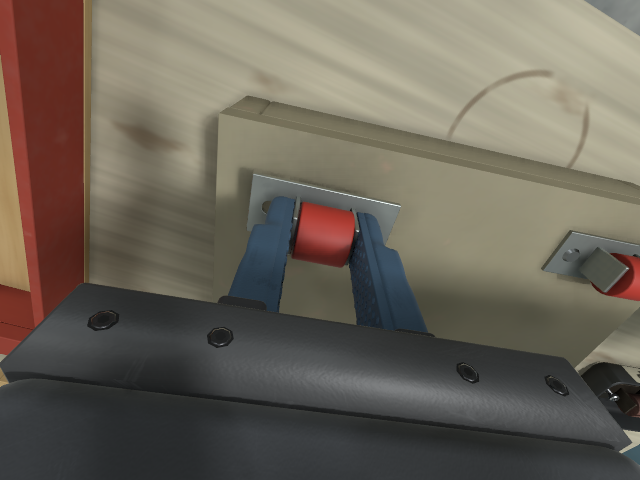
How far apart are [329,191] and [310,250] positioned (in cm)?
3.4

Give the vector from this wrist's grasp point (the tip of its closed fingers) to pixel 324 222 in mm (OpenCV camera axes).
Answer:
(1, 1, -22)

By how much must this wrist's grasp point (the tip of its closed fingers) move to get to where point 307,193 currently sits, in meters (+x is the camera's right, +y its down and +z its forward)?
(-0.007, -0.014, -0.003)

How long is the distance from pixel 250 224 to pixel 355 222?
0.055 m

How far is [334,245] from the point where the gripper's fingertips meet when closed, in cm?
2.5

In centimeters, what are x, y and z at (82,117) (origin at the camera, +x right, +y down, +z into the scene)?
(-16.7, -8.6, 21.6)

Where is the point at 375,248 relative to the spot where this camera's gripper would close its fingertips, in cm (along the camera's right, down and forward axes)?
(2.1, 1.2, -3.1)

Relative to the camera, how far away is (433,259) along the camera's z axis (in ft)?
0.682

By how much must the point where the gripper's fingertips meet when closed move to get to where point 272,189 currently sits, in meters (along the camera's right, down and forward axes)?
(-0.024, -0.016, -0.005)

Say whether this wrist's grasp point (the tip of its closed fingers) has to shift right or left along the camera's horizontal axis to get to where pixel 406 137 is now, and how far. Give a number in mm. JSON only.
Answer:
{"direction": "right", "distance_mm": 58}

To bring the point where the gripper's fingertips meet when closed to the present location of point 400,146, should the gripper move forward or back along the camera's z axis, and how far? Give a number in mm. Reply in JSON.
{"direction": "forward", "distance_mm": 30}

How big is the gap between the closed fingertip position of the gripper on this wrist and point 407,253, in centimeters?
8.0

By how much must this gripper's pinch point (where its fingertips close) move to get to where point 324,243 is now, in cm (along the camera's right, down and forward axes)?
(0.1, 1.0, -2.3)

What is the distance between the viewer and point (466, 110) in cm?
22.3

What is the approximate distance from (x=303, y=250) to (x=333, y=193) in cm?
3.5

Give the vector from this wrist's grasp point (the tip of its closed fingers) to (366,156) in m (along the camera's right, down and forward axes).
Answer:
(0.025, -0.038, 0.018)

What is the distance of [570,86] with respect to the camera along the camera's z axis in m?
0.214

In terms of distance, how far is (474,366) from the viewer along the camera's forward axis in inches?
2.57

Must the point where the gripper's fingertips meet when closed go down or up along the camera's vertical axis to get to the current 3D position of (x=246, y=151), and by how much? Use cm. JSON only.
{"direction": "up", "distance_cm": 4.0}

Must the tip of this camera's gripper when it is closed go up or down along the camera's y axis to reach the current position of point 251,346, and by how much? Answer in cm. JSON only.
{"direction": "down", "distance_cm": 2.9}
